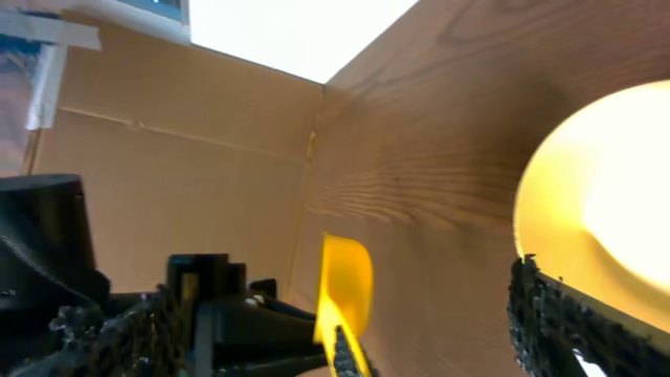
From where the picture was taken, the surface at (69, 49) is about 0.737 m away.
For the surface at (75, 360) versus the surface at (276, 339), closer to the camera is the surface at (75, 360).
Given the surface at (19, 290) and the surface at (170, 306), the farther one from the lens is the surface at (19, 290).
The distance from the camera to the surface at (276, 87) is 0.882 m.
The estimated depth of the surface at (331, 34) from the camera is 0.670 m.
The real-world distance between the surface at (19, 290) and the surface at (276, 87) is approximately 0.783 m.
